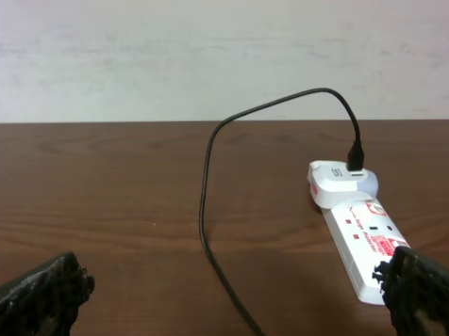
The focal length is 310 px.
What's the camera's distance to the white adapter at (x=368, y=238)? 29.5 centimeters.
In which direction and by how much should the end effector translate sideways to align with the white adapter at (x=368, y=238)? Right: 13.4 centimeters.
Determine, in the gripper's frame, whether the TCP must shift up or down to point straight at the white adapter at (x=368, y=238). Down.
